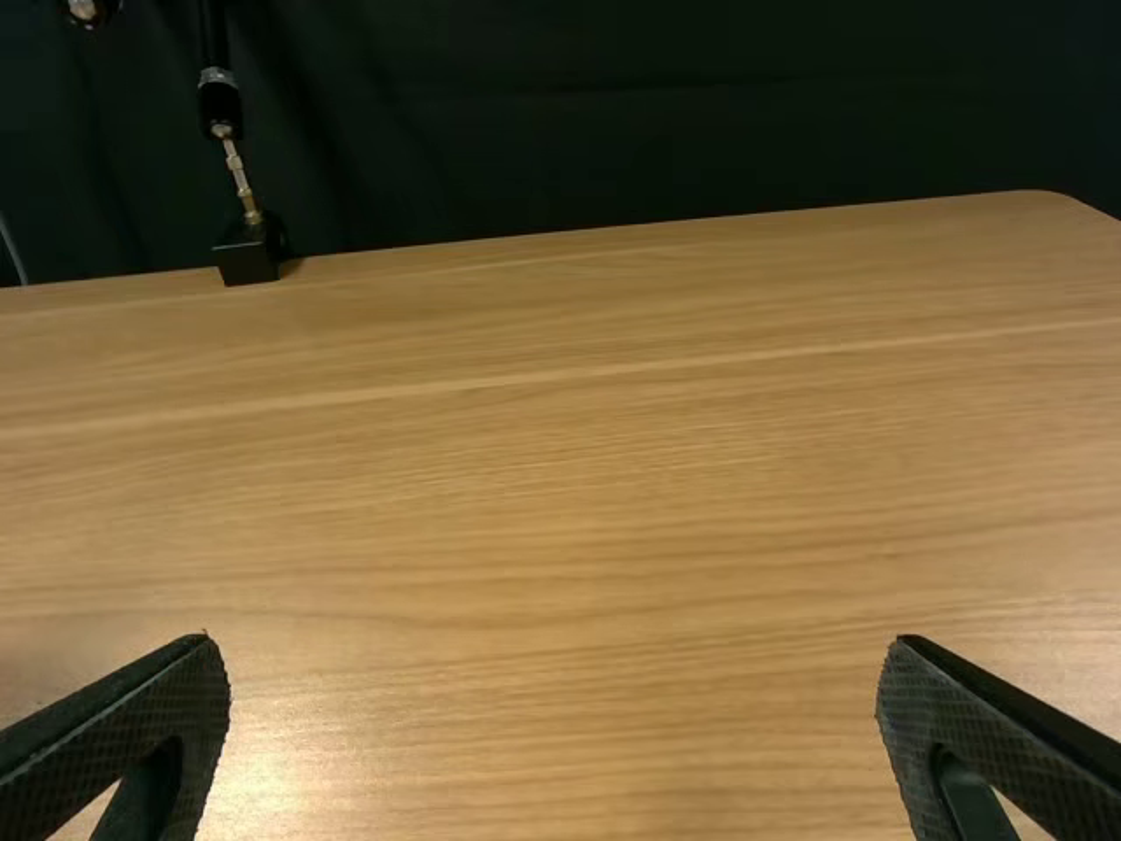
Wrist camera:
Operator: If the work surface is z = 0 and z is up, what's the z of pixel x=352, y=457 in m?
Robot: roughly 0.00 m
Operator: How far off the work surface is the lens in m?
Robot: roughly 0.23 m
